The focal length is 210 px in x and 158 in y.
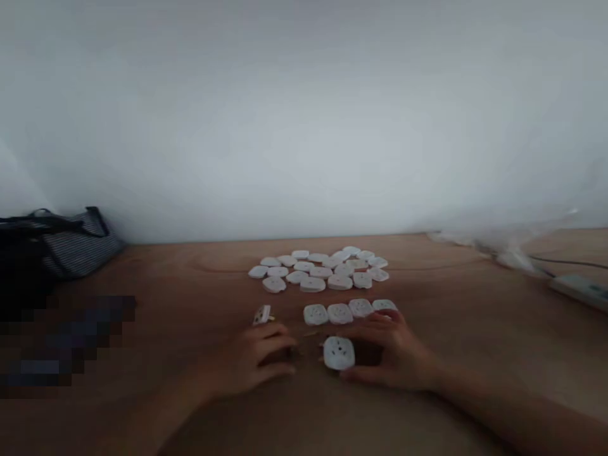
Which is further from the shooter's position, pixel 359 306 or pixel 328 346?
pixel 359 306

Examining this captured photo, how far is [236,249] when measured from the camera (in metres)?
0.602

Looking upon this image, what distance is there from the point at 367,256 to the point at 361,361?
312 millimetres

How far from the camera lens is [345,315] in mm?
340

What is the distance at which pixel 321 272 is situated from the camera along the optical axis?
18.00 inches

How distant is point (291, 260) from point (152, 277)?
1.050 feet

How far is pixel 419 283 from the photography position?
409 millimetres

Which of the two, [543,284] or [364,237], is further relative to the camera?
[364,237]

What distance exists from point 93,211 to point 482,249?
1108 mm

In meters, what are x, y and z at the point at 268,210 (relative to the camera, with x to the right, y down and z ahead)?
(-0.113, -0.073, 0.680)

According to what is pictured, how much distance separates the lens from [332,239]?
0.649 m

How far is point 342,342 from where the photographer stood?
0.901ft

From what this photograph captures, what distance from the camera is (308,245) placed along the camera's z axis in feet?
1.972

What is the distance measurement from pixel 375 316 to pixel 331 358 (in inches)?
3.57

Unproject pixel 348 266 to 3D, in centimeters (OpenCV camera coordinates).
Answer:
(10.6, 11.9, 47.7)

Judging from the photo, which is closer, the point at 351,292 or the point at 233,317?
the point at 233,317

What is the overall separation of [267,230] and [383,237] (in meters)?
0.377

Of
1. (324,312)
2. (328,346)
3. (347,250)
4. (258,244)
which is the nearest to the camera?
(328,346)

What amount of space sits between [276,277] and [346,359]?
232 mm

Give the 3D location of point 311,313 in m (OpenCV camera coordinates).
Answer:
(0.013, 0.194, 0.348)

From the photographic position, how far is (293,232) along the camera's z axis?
2.216 feet

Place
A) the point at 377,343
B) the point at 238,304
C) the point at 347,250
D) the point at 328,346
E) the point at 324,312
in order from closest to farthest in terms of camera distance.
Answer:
the point at 377,343, the point at 328,346, the point at 324,312, the point at 238,304, the point at 347,250

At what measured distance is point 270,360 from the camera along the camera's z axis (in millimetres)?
265
